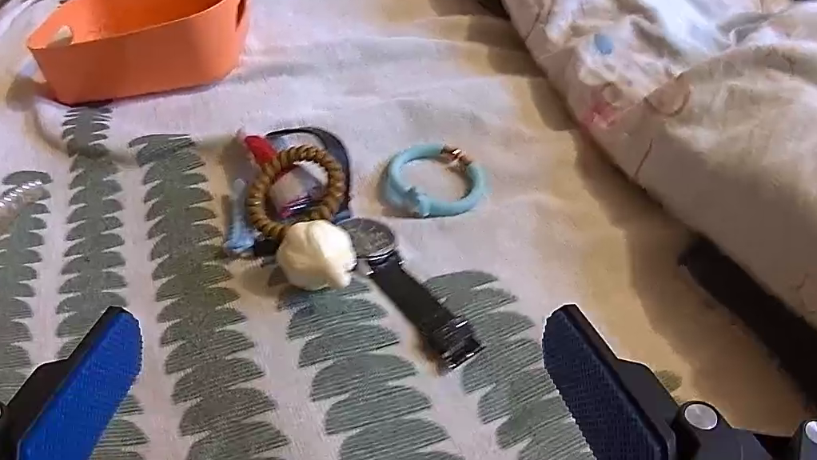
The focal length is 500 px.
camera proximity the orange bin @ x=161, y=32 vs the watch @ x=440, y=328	The watch
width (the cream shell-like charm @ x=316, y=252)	1.4 inches
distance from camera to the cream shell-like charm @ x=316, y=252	8.7 inches
